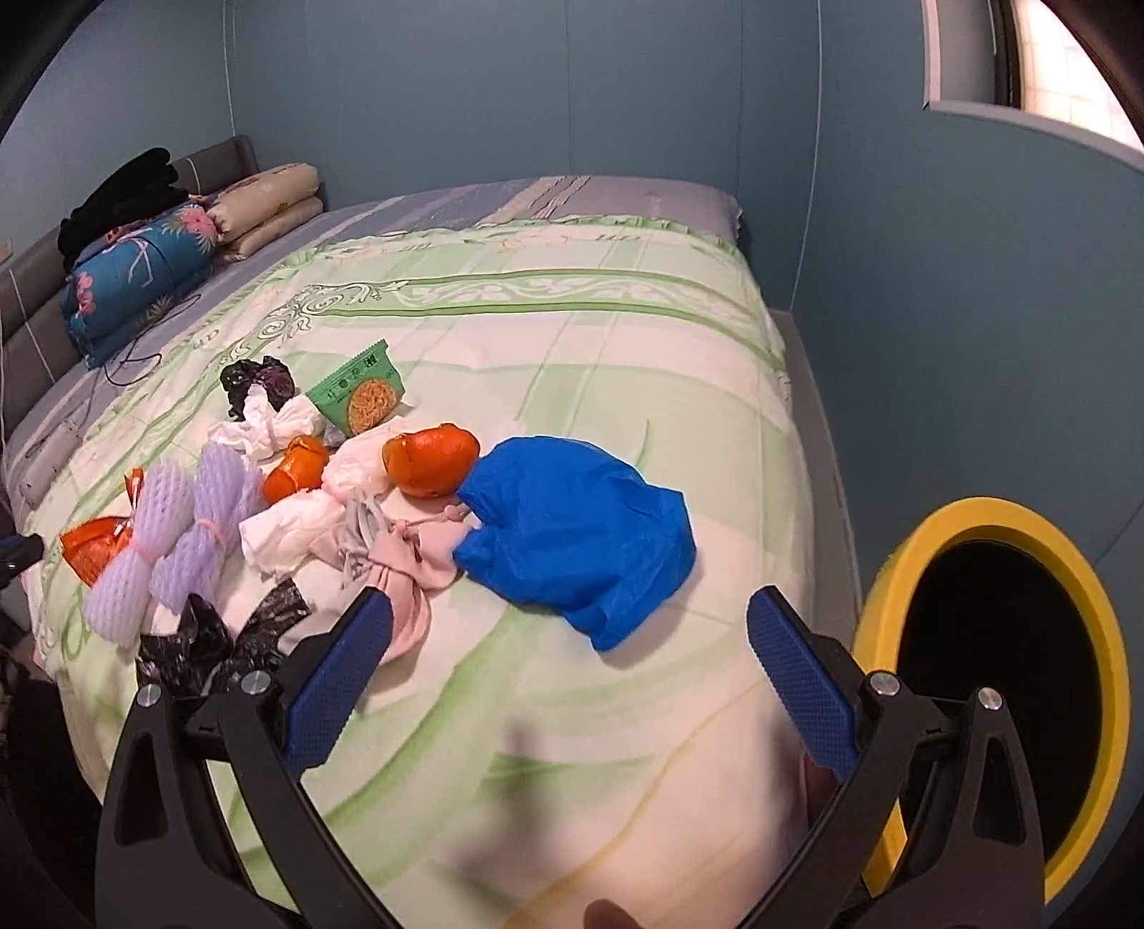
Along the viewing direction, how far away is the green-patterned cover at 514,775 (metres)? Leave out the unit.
0.141
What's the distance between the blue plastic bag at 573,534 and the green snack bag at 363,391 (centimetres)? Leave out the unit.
20.6
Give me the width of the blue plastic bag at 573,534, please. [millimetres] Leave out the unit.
80
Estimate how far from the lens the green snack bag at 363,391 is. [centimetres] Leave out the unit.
29.7
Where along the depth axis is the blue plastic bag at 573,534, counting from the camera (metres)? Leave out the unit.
0.191
